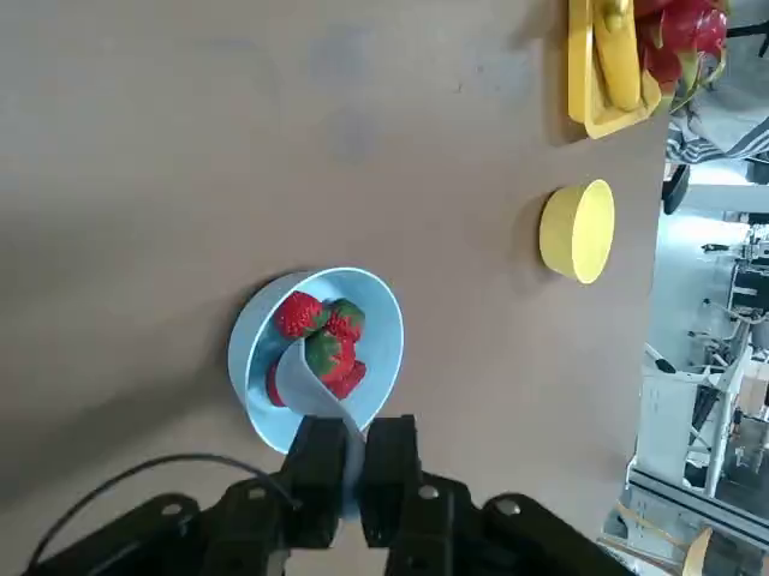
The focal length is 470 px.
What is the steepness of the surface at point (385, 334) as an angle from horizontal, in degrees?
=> About 71 degrees.
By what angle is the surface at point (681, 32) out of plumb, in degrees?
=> About 20 degrees.
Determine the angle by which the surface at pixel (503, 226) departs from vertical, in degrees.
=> About 90 degrees.
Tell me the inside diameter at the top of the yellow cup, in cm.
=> About 11.0 cm.
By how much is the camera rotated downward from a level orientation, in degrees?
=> About 44 degrees.
